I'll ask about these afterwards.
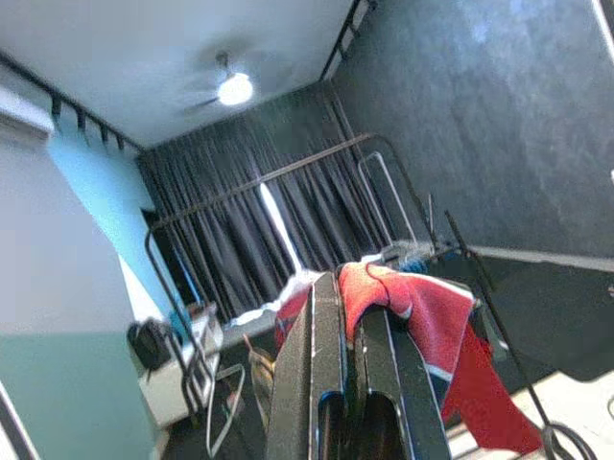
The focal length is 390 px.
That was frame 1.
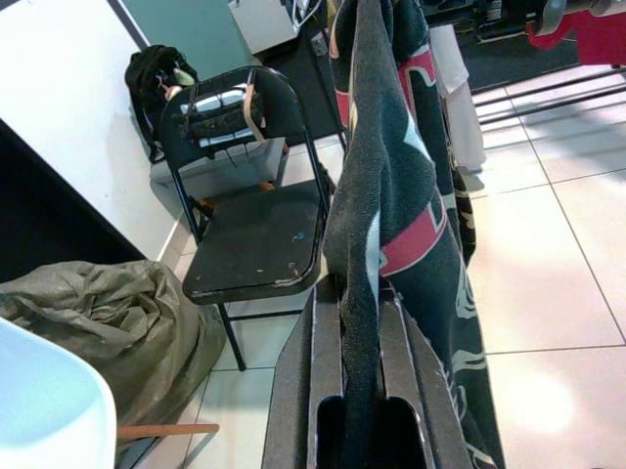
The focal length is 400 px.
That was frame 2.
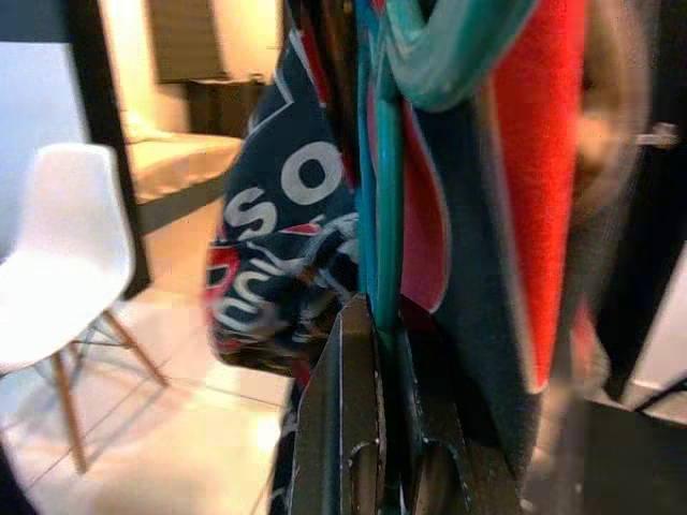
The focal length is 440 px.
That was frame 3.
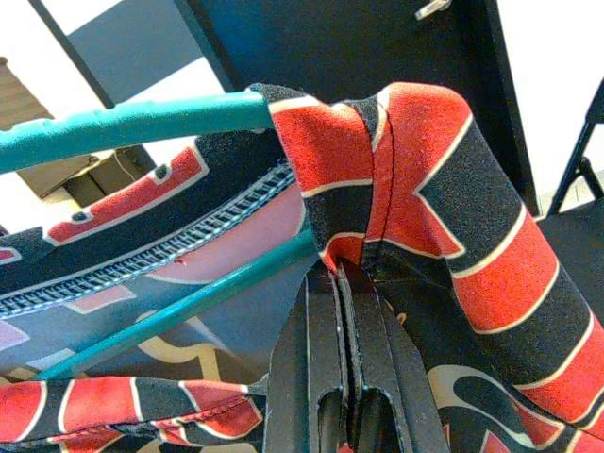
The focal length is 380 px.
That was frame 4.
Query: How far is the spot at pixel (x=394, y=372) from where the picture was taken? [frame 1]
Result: ~8.2 centimeters.
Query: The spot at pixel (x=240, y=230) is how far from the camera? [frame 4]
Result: ~10.6 centimeters.
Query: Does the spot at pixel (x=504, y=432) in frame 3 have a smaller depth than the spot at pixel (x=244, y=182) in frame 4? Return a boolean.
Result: True
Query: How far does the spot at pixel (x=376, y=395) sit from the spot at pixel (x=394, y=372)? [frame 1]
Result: ~0.9 centimeters.
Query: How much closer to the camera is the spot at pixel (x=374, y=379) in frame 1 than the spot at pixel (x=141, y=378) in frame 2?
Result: 93.8 centimeters.
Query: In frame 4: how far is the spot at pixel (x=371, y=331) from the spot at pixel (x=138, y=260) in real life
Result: ~6.7 centimeters.
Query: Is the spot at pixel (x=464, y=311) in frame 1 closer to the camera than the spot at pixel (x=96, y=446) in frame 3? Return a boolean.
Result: True
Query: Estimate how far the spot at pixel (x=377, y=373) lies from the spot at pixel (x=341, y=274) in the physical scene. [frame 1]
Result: ~2.4 centimeters.
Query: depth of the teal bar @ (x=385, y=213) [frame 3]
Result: ~8.0 centimeters.
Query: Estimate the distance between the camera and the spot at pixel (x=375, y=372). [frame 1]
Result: ~7.8 centimeters.
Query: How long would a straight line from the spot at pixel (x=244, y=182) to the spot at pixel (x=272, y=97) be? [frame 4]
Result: ~3.6 centimeters.
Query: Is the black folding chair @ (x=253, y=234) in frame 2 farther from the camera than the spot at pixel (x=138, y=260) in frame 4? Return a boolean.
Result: True
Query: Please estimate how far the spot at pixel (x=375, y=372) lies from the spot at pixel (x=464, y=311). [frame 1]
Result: ~2.3 centimeters.
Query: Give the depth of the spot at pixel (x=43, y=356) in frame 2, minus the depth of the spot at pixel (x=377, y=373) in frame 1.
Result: 63.5 centimeters.
